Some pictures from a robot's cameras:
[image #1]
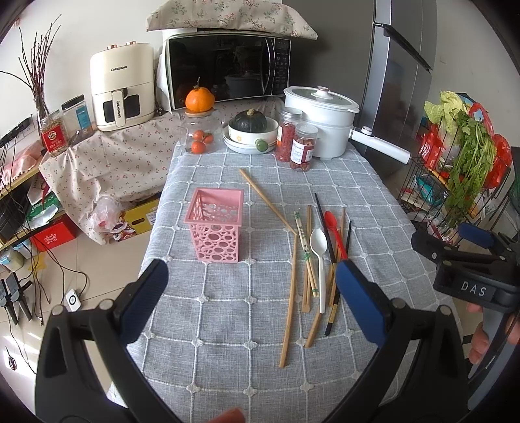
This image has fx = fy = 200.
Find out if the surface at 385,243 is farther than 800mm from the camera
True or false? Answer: False
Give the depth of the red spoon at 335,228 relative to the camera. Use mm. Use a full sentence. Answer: The range from the camera to the red spoon at 335,228 is 368mm.
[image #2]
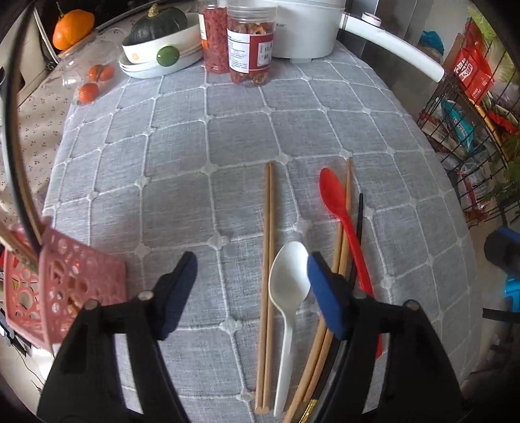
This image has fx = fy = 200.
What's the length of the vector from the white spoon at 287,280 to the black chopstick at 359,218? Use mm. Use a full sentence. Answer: The real-world distance between the white spoon at 287,280 and the black chopstick at 359,218 is approximately 88mm.
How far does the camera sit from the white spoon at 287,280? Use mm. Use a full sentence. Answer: The distance between the lens and the white spoon at 287,280 is 141mm.
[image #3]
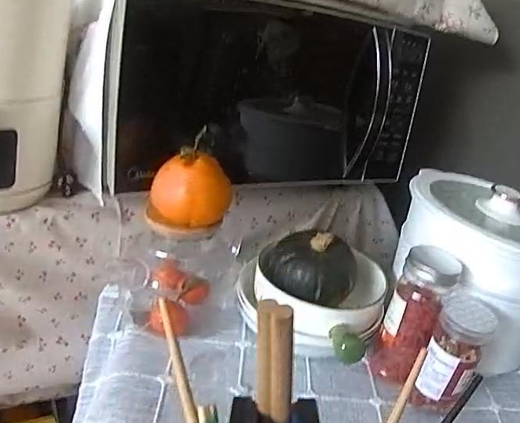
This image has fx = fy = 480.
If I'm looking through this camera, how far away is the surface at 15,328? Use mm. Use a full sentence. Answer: The estimated depth of the surface at 15,328 from the camera is 557mm.
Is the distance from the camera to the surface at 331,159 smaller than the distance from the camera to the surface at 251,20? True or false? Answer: False
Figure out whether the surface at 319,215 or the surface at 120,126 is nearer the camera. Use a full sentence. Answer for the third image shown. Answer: Looking at the surface at 120,126 and the surface at 319,215, what sits nearer the lens is the surface at 120,126.
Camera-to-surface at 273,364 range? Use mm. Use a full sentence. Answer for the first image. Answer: The distance between the camera and the surface at 273,364 comes out to 196mm.
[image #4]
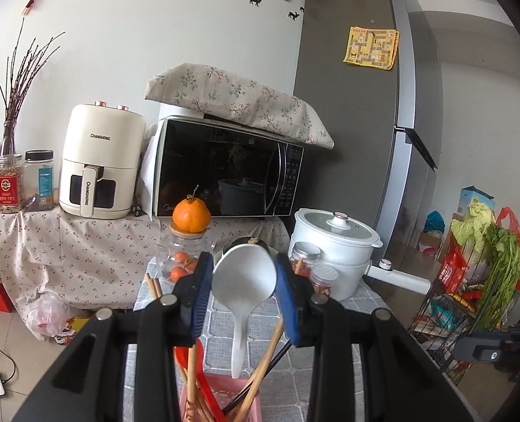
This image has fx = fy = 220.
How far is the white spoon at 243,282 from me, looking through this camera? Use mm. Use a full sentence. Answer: The depth of the white spoon at 243,282 is 123mm.
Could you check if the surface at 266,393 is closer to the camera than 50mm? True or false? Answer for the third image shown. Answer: False
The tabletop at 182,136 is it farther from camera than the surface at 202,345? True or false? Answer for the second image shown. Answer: True
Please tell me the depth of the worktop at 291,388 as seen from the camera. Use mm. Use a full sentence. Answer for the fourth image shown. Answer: As far as I can tell, the worktop at 291,388 is 247mm from the camera.
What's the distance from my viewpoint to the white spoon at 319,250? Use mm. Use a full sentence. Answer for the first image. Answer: In camera coordinates, the white spoon at 319,250 has a depth of 330mm.
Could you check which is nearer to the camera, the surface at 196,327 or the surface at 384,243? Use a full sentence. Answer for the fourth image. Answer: Of the surface at 196,327 and the surface at 384,243, the shallower in depth is the surface at 196,327.
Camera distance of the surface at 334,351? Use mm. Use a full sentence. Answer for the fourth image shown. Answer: In camera coordinates, the surface at 334,351 has a depth of 55mm.
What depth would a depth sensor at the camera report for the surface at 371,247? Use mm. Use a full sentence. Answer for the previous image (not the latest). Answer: The camera sees the surface at 371,247 at a depth of 789mm.
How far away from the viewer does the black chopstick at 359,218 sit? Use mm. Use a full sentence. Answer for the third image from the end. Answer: The distance from the camera to the black chopstick at 359,218 is 165mm.
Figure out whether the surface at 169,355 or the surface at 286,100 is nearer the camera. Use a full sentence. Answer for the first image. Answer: For the surface at 286,100 versus the surface at 169,355, closer to the camera is the surface at 169,355.
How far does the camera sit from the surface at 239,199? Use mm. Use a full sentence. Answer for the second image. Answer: The depth of the surface at 239,199 is 173mm.
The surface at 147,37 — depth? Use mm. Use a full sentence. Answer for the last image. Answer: Looking through the camera, the surface at 147,37 is about 520mm away.
